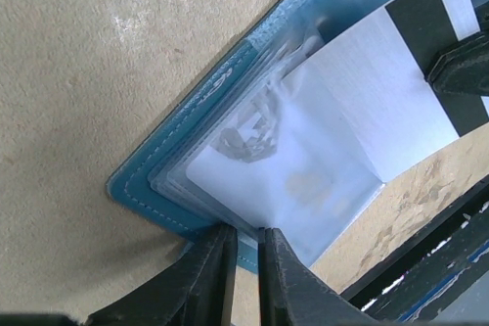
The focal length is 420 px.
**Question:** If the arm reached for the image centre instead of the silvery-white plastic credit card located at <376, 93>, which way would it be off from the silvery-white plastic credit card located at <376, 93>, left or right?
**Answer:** Left

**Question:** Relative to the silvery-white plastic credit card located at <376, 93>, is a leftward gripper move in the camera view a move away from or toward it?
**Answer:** Away from

